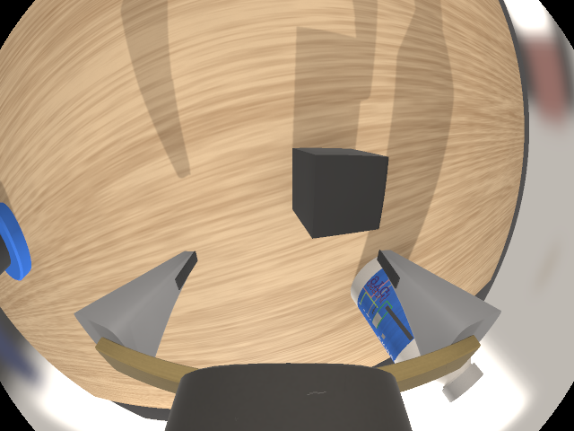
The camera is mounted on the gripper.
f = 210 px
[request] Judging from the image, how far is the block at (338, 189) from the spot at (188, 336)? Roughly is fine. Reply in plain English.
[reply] Roughly 8 inches in a straight line.
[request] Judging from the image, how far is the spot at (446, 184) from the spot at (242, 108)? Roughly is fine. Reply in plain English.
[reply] Roughly 8 inches in a straight line.
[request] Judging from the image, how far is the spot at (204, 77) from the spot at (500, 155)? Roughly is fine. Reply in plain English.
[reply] Roughly 14 inches in a straight line.
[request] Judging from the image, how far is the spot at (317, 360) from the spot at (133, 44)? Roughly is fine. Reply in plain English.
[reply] Roughly 14 inches in a straight line.
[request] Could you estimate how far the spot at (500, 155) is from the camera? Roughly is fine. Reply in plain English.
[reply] It's 7 inches away.
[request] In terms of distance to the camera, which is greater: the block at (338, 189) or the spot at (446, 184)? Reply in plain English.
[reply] That's the spot at (446, 184).
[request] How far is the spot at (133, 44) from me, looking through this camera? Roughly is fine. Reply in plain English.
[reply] Around 3 inches.
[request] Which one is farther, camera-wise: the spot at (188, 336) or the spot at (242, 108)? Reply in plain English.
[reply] It would be the spot at (188, 336).
